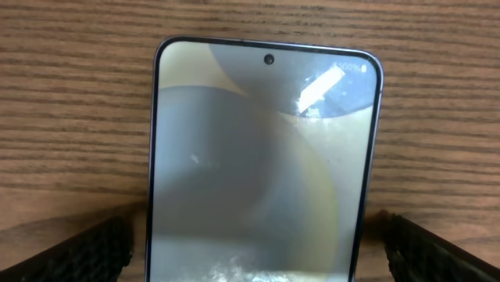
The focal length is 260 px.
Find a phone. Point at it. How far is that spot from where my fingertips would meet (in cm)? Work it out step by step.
Where the fingertips would meet: pixel (248, 231), depth: about 9.5 cm
Phone: pixel (266, 108), depth: about 8.6 cm
Ahead = object depth - fingertip depth = 8.6 - 9.5 = -0.9 cm
Right of the fingertips: about 0.6 cm
Down from the fingertips: about -4.5 cm
Total distance = sqrt(ahead^2 + right^2 + down^2) = sqrt((-0.9)^2 + 0.6^2 + (-4.5)^2) = 4.6 cm
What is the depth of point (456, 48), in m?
0.09
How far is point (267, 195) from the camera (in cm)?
9.0
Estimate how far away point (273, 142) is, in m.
0.09
